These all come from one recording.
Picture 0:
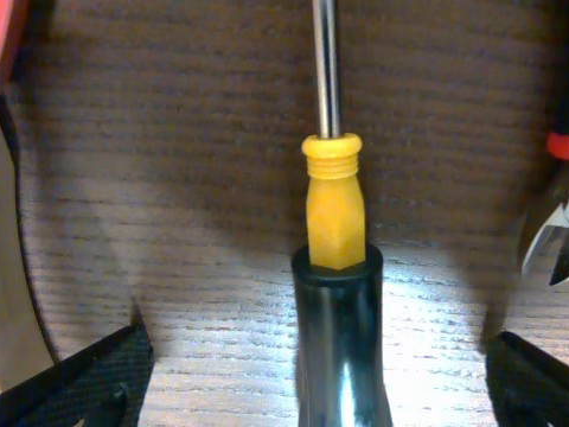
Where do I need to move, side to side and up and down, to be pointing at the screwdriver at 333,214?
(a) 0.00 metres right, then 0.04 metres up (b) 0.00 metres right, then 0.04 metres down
a
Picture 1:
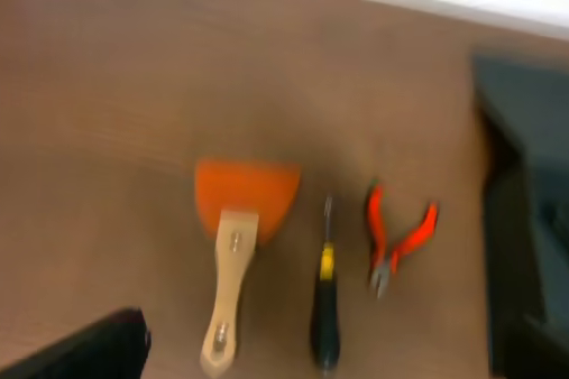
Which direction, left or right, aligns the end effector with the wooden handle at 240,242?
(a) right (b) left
b
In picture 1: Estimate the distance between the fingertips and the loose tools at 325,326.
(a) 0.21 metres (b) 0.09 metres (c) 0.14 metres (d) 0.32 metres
a
